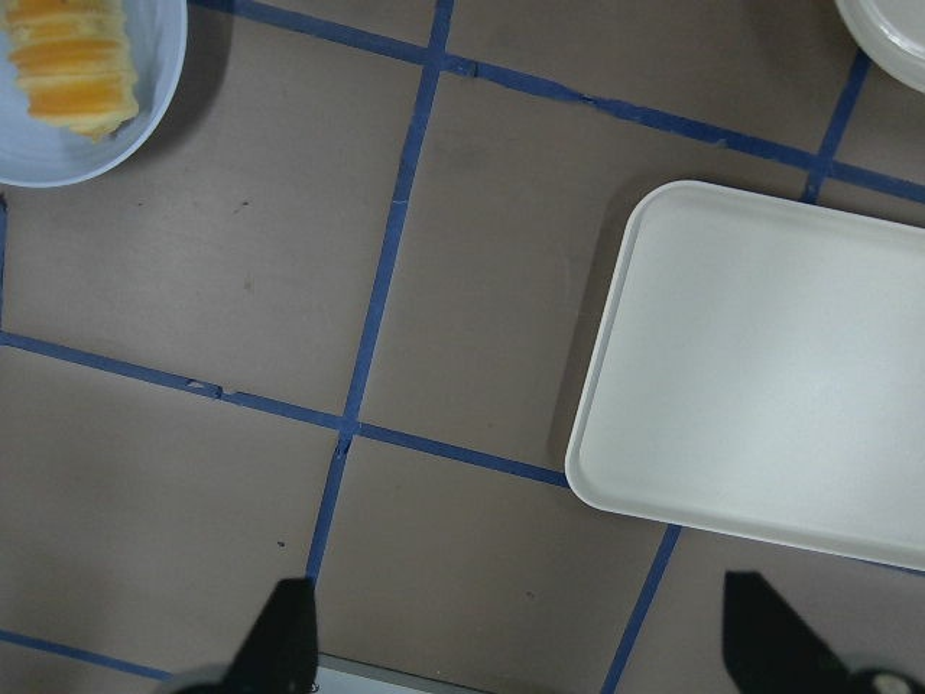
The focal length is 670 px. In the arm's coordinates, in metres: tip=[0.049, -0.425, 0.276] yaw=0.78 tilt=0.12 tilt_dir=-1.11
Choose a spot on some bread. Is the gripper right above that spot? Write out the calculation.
Bread: pixel (71, 67)
Where the gripper would land: (501, 338)
Offset right in the picture: about -0.229 m
Offset up in the picture: about 0.163 m
Picture right, in the arm's axes = (cos(yaw), sin(yaw)) = (cos(0.78), sin(0.78)) = (0.711, 0.703)
Picture up, in the arm's axes = (-sin(yaw), cos(yaw)) = (-0.703, 0.711)
Move = offset right * picture right + offset up * picture up = -0.229 * (0.711, 0.703) + 0.163 * (-0.703, 0.711) = (-0.277, -0.045) m
Target = tip + move = (0.049, -0.425) + (-0.277, -0.045) = (-0.228, -0.470) m
Length of the move = sqrt((-0.277)^2 + (-0.045)^2) = 0.281 m
Lined up (within 0.02 m)? 0.281 >= 0.02, so no
